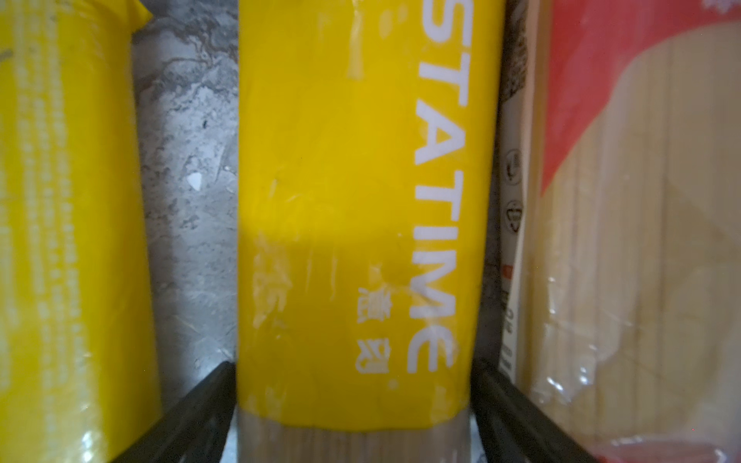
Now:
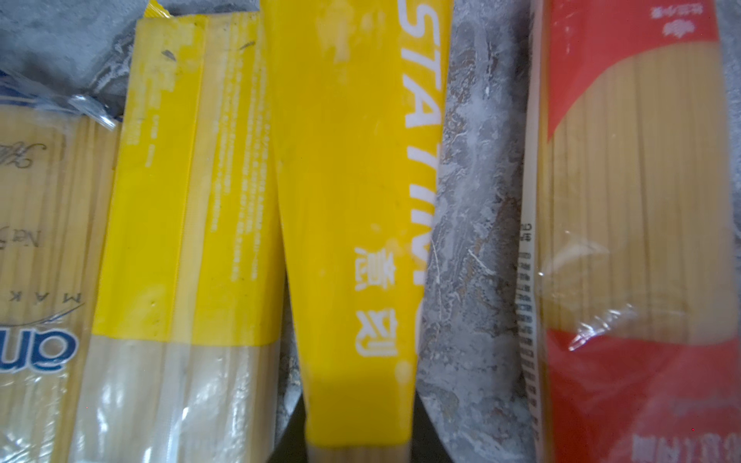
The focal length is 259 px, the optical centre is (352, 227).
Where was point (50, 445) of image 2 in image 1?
out of view
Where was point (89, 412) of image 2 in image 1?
out of view
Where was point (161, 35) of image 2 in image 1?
out of view
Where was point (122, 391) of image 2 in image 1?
out of view
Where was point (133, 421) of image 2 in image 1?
out of view
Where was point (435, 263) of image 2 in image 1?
hidden
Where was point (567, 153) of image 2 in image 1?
[569, 211]
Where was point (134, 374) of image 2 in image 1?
out of view
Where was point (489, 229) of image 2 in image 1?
hidden
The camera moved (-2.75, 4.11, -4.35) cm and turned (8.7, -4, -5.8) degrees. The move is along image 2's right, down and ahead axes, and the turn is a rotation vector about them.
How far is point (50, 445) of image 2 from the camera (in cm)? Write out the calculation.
Same point in image 1: out of view, so can't triangulate
Depth by eye ≈ 11.1 cm
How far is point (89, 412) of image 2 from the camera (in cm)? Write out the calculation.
Same point in image 1: out of view, so can't triangulate
Depth by eye ≈ 10.6 cm
